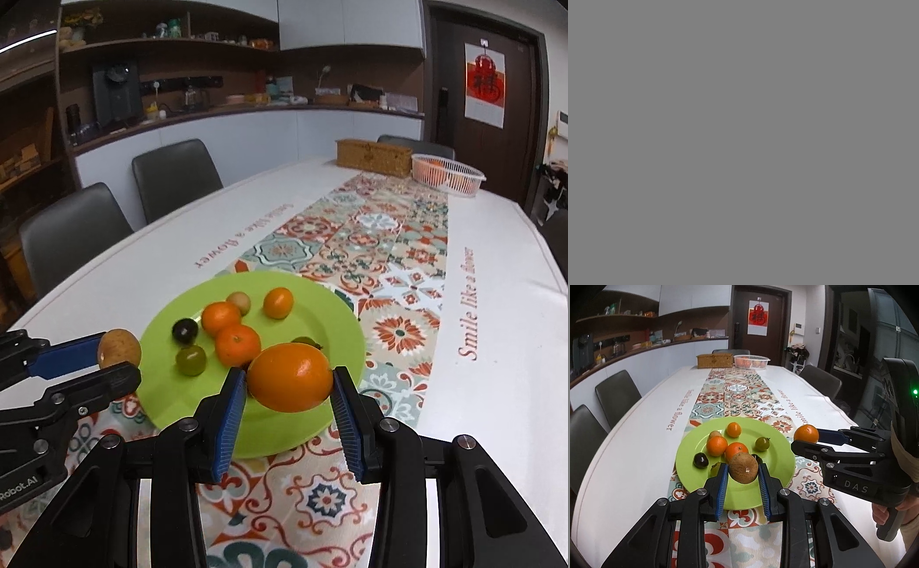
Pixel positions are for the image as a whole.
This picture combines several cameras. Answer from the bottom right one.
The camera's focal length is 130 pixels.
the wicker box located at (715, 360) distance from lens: 81.6 cm
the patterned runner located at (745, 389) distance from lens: 53.3 cm
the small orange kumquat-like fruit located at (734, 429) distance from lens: 27.6 cm
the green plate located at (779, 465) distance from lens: 22.5 cm
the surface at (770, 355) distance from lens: 205.2 cm
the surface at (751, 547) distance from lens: 12.9 cm
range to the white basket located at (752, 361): 80.6 cm
